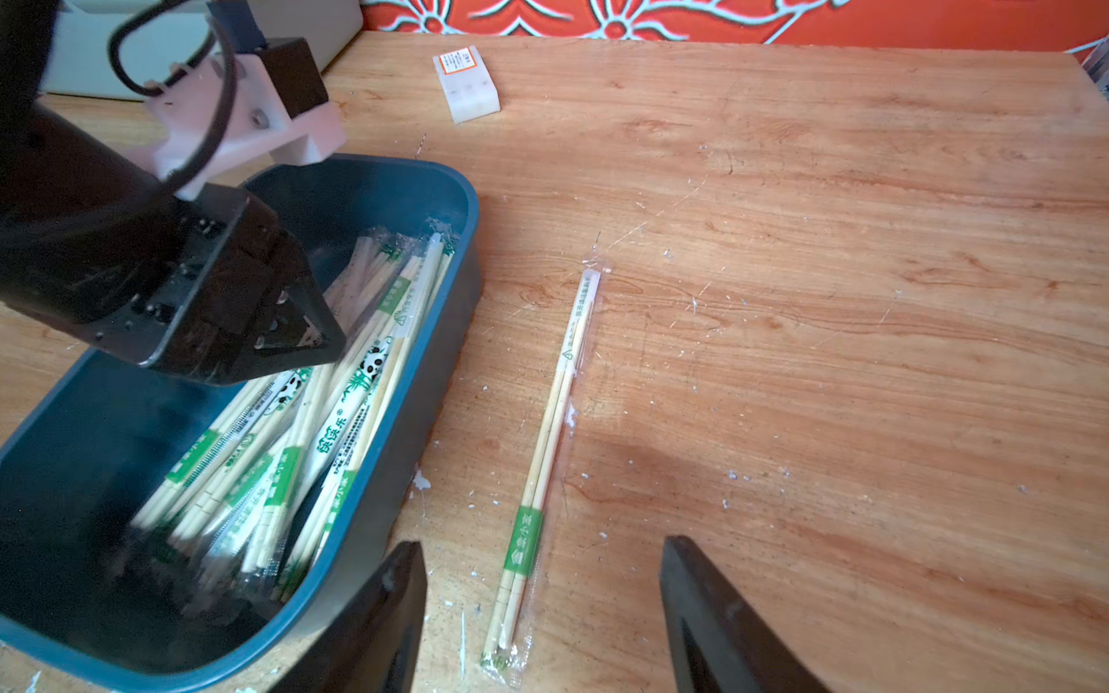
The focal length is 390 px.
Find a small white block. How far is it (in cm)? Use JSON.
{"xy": [464, 75], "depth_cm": 38.9}
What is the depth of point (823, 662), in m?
0.160
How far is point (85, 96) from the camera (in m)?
0.464
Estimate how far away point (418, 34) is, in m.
0.485
